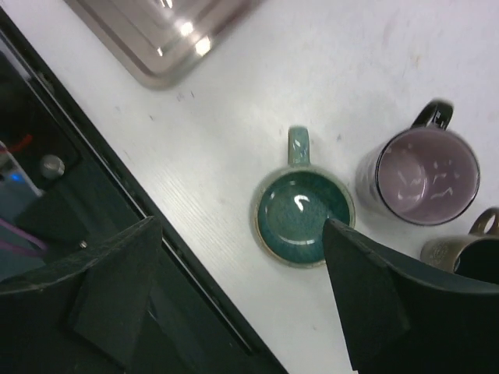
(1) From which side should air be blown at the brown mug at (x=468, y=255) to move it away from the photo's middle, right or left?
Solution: left
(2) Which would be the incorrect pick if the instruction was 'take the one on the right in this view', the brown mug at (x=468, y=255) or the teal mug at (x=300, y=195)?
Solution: the teal mug
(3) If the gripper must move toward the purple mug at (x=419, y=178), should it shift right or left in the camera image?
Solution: right
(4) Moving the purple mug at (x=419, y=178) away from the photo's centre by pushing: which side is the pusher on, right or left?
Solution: left
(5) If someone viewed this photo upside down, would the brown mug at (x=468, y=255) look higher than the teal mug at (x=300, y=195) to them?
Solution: yes
